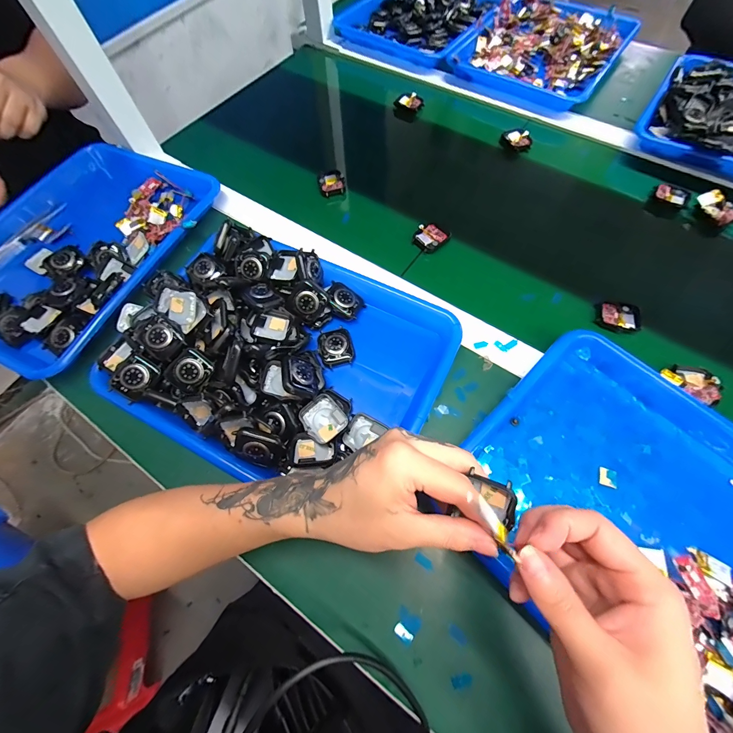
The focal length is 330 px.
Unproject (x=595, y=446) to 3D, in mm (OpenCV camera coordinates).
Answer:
(221, 77, 319)

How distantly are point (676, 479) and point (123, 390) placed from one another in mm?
531

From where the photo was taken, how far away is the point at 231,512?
0.238m

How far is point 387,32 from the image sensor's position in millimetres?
635

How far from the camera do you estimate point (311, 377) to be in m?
0.326

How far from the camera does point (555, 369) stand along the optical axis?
34.8cm

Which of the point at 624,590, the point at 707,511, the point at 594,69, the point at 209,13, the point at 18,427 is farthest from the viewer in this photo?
the point at 18,427

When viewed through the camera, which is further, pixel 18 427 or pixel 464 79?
pixel 18 427

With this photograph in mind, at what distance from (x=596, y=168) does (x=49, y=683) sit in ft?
2.819

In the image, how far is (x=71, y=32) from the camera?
370 millimetres

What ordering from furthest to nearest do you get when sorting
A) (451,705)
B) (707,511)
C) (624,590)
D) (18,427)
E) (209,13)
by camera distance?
(18,427) → (209,13) → (707,511) → (451,705) → (624,590)

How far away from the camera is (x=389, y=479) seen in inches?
7.70

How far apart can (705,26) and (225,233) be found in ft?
3.507

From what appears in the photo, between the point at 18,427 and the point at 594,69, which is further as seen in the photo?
the point at 18,427

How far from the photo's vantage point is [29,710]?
205 mm

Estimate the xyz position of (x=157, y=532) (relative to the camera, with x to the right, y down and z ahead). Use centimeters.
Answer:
(-15.9, 12.6, 25.1)

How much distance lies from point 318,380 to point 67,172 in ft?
1.672

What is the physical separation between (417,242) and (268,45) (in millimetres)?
1224

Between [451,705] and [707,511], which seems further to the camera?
[707,511]

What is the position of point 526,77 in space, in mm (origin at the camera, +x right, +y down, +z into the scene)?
(272, -490, 560)

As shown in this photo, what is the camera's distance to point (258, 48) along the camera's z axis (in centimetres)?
110.5

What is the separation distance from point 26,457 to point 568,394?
148.1cm

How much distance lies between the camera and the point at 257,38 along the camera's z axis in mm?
1084
